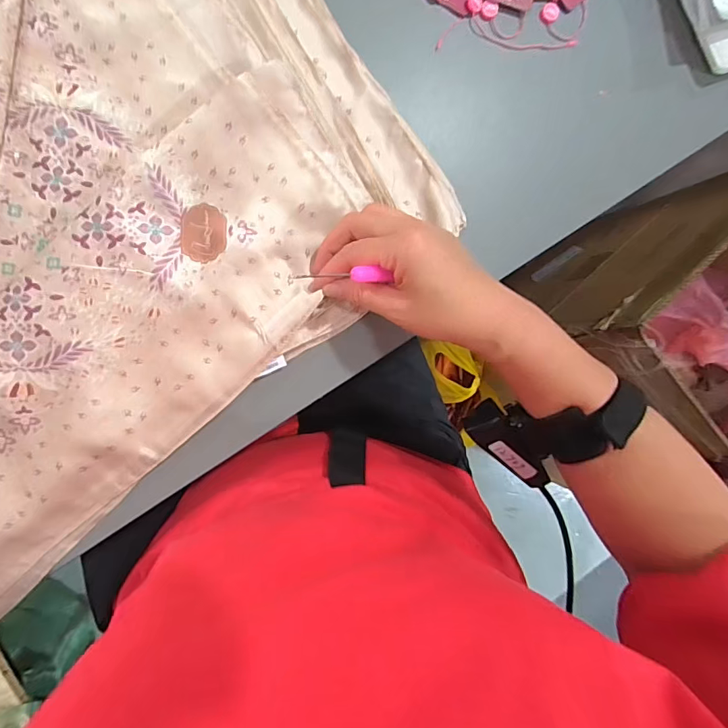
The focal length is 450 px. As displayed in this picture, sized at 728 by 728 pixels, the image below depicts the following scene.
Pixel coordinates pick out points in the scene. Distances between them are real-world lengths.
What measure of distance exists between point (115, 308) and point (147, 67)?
0.19m

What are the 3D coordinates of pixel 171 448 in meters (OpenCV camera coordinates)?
(-0.152, 0.064, 0.336)

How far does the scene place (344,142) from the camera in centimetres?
35.2

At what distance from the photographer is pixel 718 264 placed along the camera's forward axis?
2.881 feet

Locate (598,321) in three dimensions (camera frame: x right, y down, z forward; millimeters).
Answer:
(302, -61, 627)

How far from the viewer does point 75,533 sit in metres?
0.33

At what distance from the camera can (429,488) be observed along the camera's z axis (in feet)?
1.33

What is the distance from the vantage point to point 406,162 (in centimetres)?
37.0

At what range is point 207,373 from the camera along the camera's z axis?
1.089 ft

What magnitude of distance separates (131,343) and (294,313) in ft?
0.41

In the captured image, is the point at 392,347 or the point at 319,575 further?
the point at 392,347

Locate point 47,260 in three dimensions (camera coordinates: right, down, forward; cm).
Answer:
(-22.6, -7.5, 28.7)

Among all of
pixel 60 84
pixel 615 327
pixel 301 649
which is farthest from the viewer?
pixel 615 327

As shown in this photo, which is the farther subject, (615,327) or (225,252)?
(615,327)

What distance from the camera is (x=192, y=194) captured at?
0.31 meters

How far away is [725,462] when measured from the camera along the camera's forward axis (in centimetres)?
61.8

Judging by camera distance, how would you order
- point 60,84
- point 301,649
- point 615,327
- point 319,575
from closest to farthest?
point 301,649 < point 319,575 < point 60,84 < point 615,327

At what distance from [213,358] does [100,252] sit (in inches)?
4.33

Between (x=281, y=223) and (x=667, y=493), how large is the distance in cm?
31.6

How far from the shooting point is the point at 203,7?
31.6 centimetres

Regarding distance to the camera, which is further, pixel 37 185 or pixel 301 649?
pixel 37 185

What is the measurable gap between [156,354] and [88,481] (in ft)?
0.35

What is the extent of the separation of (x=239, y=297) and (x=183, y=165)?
0.10 m
